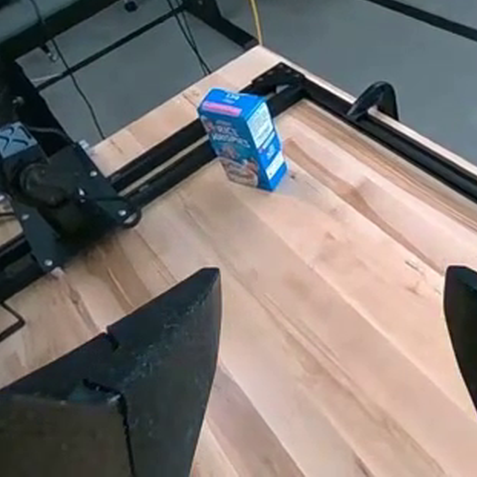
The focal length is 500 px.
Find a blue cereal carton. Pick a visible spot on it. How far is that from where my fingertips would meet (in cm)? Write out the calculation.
Where the fingertips would meet: pixel (340, 287), depth ≈ 10.9 cm
Blue cereal carton: pixel (236, 118), depth ≈ 56.0 cm
Forward = object depth - fingertip depth = 56.0 - 10.9 = 45.1 cm
Right of the fingertips ≈ -7.2 cm
Down from the fingertips ≈ -11.3 cm
Straight-line distance = √(forward² + right² + down²) = √(45.1² + (-7.2)² + (-11.3)²) = 47.0 cm
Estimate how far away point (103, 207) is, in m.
0.637
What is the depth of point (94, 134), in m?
2.366
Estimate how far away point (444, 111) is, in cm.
200.3
